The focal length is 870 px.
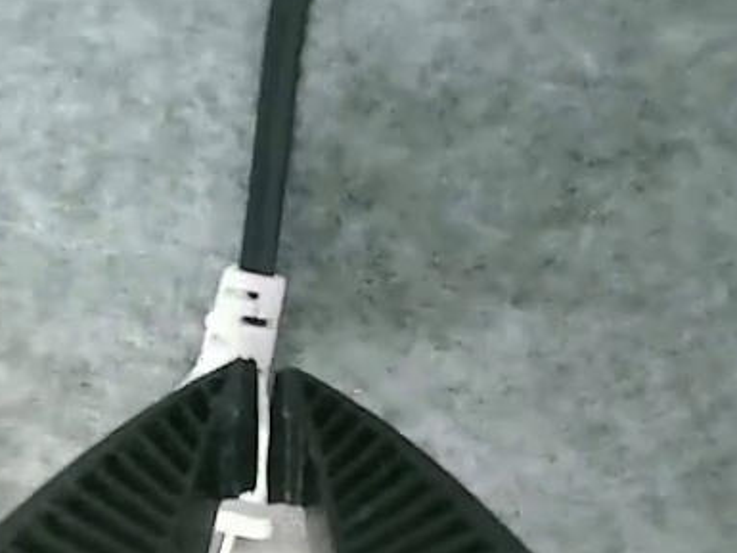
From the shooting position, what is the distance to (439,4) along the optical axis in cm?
13.0

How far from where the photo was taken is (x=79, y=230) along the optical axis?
0.451 feet

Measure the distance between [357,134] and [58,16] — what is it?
0.162ft

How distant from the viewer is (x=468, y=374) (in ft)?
0.476

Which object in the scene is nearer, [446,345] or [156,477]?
[156,477]

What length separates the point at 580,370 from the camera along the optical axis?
146mm

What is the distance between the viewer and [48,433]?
0.479 ft

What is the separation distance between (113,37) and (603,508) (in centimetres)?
11.1

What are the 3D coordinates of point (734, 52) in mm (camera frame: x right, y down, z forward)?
(54, -33, 133)

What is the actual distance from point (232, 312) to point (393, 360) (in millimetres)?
28

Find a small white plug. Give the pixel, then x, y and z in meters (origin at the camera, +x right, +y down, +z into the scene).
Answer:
(249,326), at (-0.019, 0.008, 0.141)

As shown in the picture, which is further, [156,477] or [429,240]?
[429,240]

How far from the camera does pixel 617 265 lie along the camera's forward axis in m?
0.141

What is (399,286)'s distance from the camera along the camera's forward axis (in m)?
0.141

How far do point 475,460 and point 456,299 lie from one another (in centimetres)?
2.8

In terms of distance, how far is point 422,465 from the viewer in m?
0.108

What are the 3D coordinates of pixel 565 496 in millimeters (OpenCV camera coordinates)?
(33, 37, 151)
